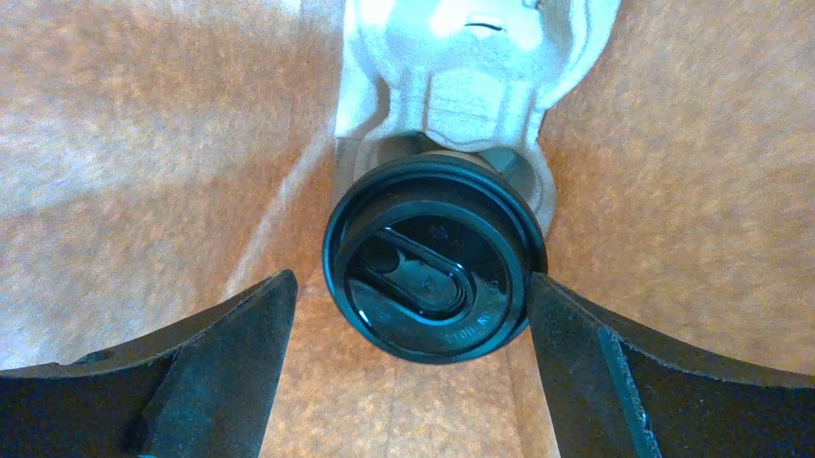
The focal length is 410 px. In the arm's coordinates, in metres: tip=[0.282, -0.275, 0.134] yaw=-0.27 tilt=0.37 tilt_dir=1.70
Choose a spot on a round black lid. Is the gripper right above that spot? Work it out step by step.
Round black lid: at (435, 262)
Spot straight below the gripper: (413, 277)
Error right in the image: about 0.008 m
Error up in the image: about 0.007 m
Image right, in the arm's axes = (cos(yaw), sin(yaw)) = (cos(-0.27), sin(-0.27)) = (0.964, -0.267)
Image up, in the arm's axes = (-sin(yaw), cos(yaw)) = (0.267, 0.964)
Move = error right * image right + error up * image up = 0.008 * (0.964, -0.267) + 0.007 * (0.267, 0.964) = (0.010, 0.005) m
New position = tip + move = (0.282, -0.275) + (0.010, 0.005) = (0.292, -0.270) m
Length of the move = sqrt(0.010^2 + 0.005^2) = 0.011 m
Lined up (within 0.02 m)? 0.011 < 0.02, so yes
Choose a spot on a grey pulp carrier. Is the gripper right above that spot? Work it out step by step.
Grey pulp carrier: at (478, 67)
Spot straight below the gripper: (413, 277)
Error right in the image: about 0.017 m
Error up in the image: about 0.055 m
Image right, in the arm's axes = (cos(yaw), sin(yaw)) = (cos(-0.27), sin(-0.27)) = (0.964, -0.267)
Image up, in the arm's axes = (-sin(yaw), cos(yaw)) = (0.267, 0.964)
Move = error right * image right + error up * image up = 0.017 * (0.964, -0.267) + 0.055 * (0.267, 0.964) = (0.031, 0.048) m
New position = tip + move = (0.282, -0.275) + (0.031, 0.048) = (0.313, -0.227) m
Length of the move = sqrt(0.031^2 + 0.048^2) = 0.057 m
Lined up (within 0.02 m)? 0.057 >= 0.02, so no
